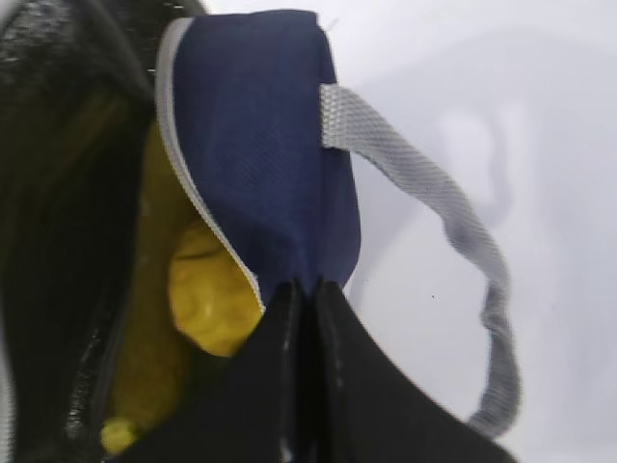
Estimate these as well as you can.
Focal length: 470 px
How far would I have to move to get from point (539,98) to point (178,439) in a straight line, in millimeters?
373 millimeters
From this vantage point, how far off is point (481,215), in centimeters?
34.3 centimeters
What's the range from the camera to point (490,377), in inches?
12.4 inches
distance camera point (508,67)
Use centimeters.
37.0 centimeters
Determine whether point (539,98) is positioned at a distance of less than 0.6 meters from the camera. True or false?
true
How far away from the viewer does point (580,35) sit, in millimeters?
368 millimeters
